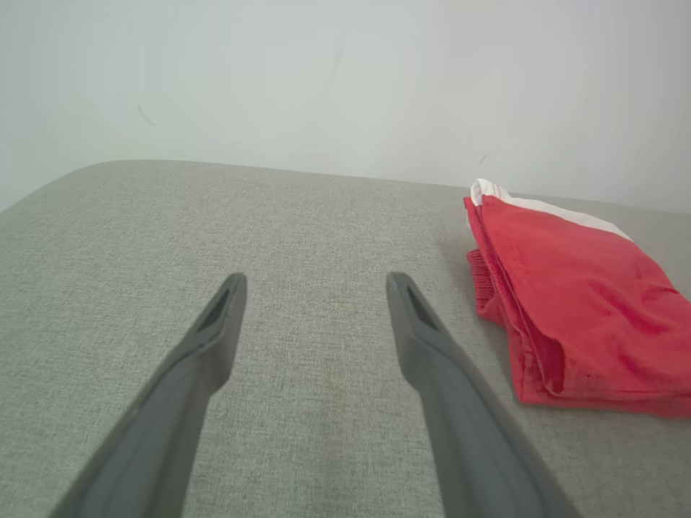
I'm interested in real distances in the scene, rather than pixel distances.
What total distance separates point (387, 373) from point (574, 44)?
615mm

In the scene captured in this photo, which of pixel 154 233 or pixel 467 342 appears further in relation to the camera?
pixel 154 233

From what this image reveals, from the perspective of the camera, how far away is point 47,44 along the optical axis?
495 millimetres

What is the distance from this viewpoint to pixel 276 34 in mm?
521

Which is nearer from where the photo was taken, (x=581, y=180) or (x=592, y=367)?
(x=592, y=367)

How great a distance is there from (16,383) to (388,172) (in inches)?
22.97

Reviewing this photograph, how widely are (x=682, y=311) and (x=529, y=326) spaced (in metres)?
0.132

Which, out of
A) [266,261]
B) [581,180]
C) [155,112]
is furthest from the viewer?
[581,180]

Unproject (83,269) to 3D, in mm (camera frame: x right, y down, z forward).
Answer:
(-196, 7, 238)

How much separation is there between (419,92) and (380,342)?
49.0 cm

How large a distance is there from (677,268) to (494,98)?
0.370 meters

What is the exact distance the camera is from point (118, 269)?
241 millimetres

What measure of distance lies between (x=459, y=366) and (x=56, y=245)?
1.064 feet

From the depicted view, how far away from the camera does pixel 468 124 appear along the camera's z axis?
60.4 cm

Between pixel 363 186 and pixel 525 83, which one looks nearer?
pixel 363 186

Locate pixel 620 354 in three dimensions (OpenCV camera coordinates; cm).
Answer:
(15.0, 5.2, 19.5)

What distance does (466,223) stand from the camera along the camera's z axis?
35.8 cm

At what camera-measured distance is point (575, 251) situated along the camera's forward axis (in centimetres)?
25.3

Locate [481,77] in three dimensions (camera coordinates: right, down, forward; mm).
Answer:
(212, -286, 568)

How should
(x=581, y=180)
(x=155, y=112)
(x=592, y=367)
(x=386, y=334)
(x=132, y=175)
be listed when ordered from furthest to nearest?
(x=581, y=180), (x=155, y=112), (x=132, y=175), (x=386, y=334), (x=592, y=367)

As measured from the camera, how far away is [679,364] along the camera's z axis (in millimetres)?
195

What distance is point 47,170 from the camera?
594 millimetres

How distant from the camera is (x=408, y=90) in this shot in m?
0.572
